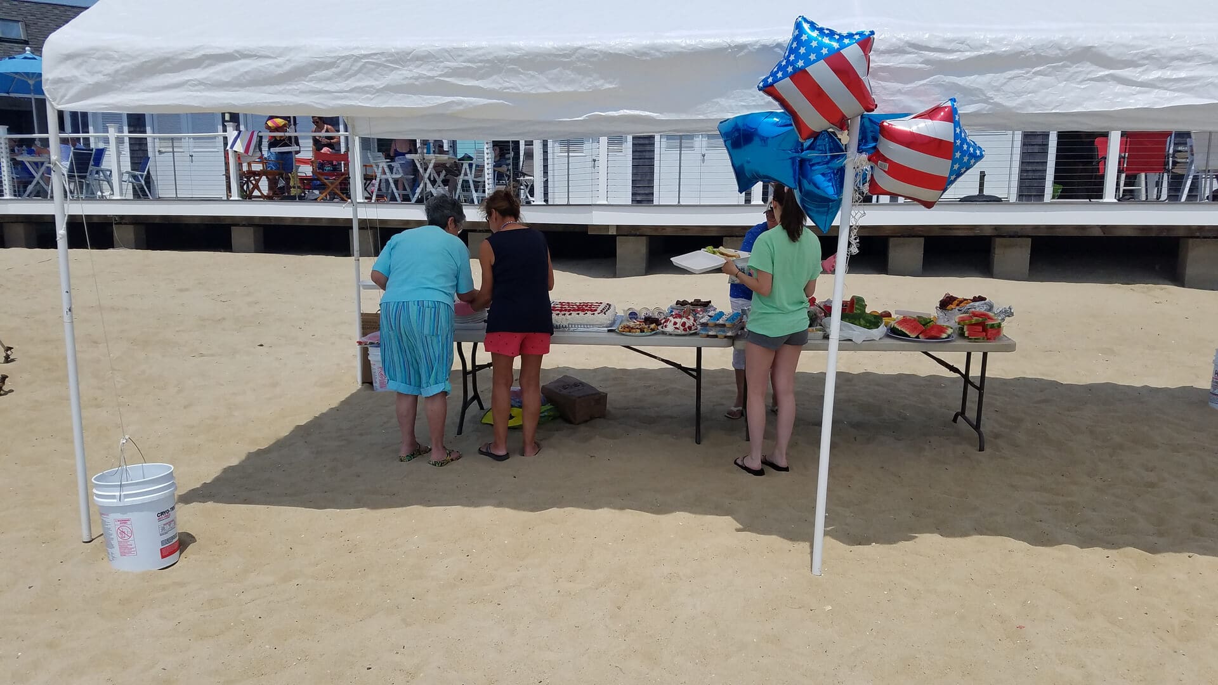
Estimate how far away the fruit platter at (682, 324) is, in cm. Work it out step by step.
Edge pixels: (659, 327), (700, 327)
Actual span ≈ 24.4 cm
Apparent span = 700 - 659 = 41 px
Focal length ≈ 840 px
Depth = focal length * actual span / apparent span = 840 * 24.4 / 41 = 499.9 cm
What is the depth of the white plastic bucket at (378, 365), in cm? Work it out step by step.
Edge pixels: (373, 344), (381, 391)
Actual span ≈ 37.3 cm
Apparent span = sqrt((381 - 373)^2 + (391 - 344)^2) = 48 px
Depth = focal length * actual span / apparent span = 840 * 37.3 / 48 = 652.7 cm
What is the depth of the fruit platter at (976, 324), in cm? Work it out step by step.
Edge pixels: (957, 325), (1002, 326)
Actual span ≈ 27.2 cm
Apparent span = sqrt((1002 - 957)^2 + (326 - 325)^2) = 45 px
Depth = focal length * actual span / apparent span = 840 * 27.2 / 45 = 507.7 cm
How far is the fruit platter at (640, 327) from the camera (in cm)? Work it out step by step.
Edge pixels: (616, 330), (659, 324)
Actual span ≈ 26.5 cm
Apparent span = sqrt((659 - 616)^2 + (330 - 324)^2) = 43 px
Depth = focal length * actual span / apparent span = 840 * 26.5 / 43 = 517.7 cm
